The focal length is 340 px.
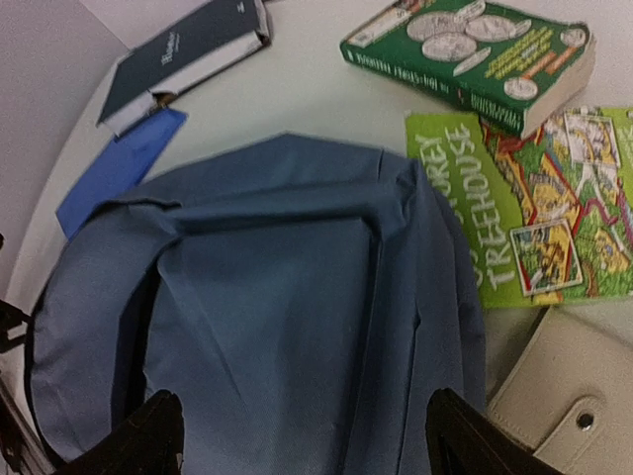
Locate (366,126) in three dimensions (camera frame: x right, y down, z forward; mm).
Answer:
(48, -94, 272)

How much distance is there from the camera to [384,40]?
0.878 feet

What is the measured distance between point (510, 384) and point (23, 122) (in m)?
0.81

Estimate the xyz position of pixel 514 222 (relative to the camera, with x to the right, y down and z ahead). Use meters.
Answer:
(0.121, -0.009, 0.176)

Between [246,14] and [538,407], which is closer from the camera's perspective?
[538,407]

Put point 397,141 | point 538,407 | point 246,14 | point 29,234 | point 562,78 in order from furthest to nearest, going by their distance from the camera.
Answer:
point 29,234 → point 246,14 → point 397,141 → point 562,78 → point 538,407

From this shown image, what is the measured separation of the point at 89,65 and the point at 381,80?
0.68 meters

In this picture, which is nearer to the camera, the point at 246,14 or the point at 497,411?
the point at 497,411

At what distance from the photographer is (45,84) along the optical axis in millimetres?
509

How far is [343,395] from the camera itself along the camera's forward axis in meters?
0.16

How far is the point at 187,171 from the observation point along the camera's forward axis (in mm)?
269

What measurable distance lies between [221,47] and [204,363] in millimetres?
349

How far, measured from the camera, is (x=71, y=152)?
0.53 meters

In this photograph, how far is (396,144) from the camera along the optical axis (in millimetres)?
255

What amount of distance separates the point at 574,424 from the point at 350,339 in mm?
130

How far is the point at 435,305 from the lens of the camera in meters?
0.15

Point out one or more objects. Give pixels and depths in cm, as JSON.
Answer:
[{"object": "beige pouch", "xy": [564, 386], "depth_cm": 13.2}, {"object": "treehouse book", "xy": [554, 208], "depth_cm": 16.8}]

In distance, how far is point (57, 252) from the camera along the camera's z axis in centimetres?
41.8
